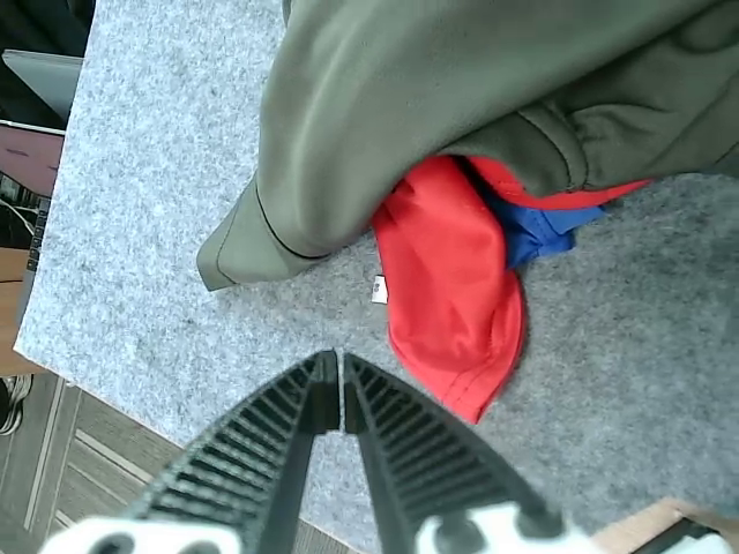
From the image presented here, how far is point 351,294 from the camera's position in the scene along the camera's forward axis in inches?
10.94

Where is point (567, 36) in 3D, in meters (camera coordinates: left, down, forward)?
(-0.057, -0.069, 0.150)

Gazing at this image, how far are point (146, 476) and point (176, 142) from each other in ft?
3.446

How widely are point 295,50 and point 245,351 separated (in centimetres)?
17.4

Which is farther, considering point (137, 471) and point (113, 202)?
point (137, 471)

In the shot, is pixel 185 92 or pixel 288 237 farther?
pixel 185 92

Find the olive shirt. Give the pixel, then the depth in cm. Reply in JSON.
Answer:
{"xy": [440, 104], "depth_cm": 15.6}

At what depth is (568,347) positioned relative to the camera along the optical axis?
22.9cm

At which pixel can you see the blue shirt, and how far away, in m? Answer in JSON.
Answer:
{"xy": [537, 231], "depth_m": 0.219}

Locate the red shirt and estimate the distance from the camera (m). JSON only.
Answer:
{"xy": [456, 289], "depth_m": 0.232}

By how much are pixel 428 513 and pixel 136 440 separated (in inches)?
49.85

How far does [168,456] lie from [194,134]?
994 mm

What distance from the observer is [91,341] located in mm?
364

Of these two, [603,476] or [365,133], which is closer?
[365,133]

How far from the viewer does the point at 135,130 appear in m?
0.355

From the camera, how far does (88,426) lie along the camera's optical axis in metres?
1.256

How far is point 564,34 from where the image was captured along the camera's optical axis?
150 millimetres

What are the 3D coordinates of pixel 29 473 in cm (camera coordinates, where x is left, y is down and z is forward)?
(88.0, 51.1, 135.8)

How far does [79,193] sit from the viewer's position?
0.378 m

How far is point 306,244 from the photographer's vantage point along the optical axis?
9.30 inches
